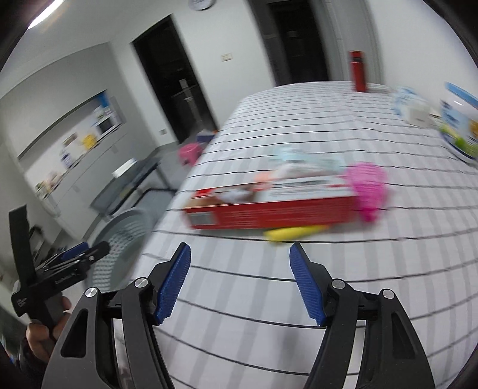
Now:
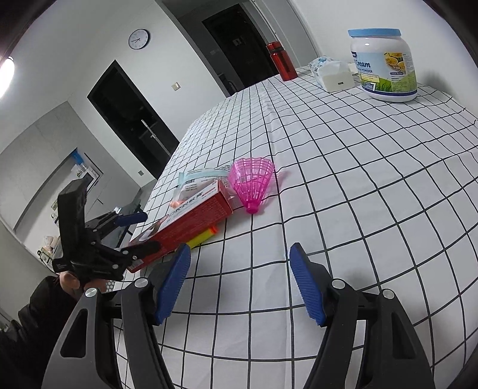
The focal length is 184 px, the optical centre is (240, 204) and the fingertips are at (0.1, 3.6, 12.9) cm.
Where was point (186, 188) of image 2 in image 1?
[295, 168]
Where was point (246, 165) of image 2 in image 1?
[370, 170]
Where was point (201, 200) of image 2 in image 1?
[336, 194]
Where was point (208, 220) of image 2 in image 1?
[330, 217]
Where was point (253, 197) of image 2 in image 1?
[374, 206]
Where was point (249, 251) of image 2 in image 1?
[365, 261]
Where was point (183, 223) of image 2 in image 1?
[297, 207]
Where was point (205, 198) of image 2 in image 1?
[339, 194]
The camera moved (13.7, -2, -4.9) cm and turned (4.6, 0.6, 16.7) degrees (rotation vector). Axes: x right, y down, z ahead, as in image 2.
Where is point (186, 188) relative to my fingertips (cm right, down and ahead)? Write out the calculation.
Match in image 1: (295, 168)
Lens distortion: small
Corrected for the turn = (295, 168) rotated by (-4.6, -0.6, -16.7) degrees = (282, 169)
Disparity in x = 282 - 186 = 96 px
Pixels from centre = 282 - 240 = 42 px
Depth = (focal length * move right - pixels from centre * move ahead) / disparity = (184 * 13.7 - 42 * (-4.9)) / 96 = (2520.8 - (-205.8)) / 96 = 2726.6 / 96 = 28.4 cm
Right of the camera: about -8.6 cm
Down from the camera: about -2.5 cm
From the fingertips = (right, down, depth) - fingertips = (-8.6, -2.5, 28.4) - (0.1, 3.6, 12.9) = (-8.7, -6.1, 15.5) cm
Is that point where the fingertips would close? no
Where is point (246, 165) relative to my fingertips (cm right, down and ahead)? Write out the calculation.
Match in image 1: (370, 170)
Lens distortion: too large to triangulate
Depth by eye: about 23.7 cm
Right of the camera = (x - centre x) * depth / focal length = (246 - 240) * 23.7 / 184 = 0.8 cm
Down from the camera = (y - centre y) * depth / focal length = (165 - 204) * 23.7 / 184 = -5.0 cm
From the fingertips = (right, down, depth) - fingertips = (0.8, -5.0, 23.7) - (0.1, 3.6, 12.9) = (0.7, -8.6, 10.8) cm
Is that point where the fingertips would close? no
